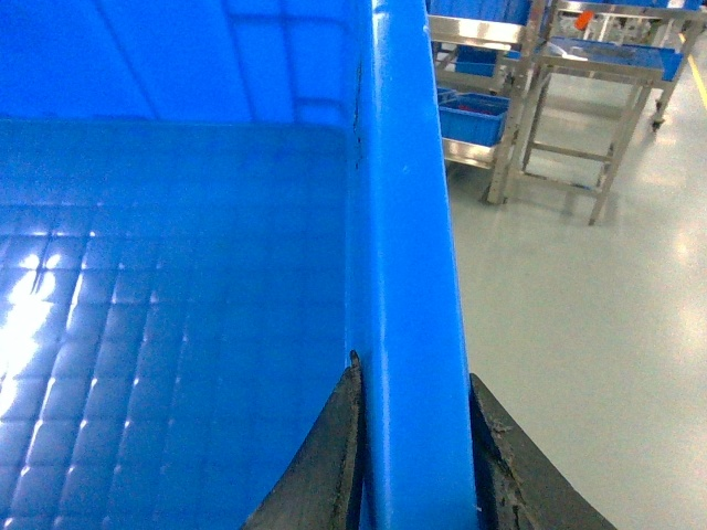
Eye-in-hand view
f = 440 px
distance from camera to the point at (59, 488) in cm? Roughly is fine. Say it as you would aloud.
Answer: twenty centimetres
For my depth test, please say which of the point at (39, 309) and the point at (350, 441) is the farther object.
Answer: the point at (39, 309)
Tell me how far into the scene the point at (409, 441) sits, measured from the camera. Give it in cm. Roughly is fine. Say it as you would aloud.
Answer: seven centimetres
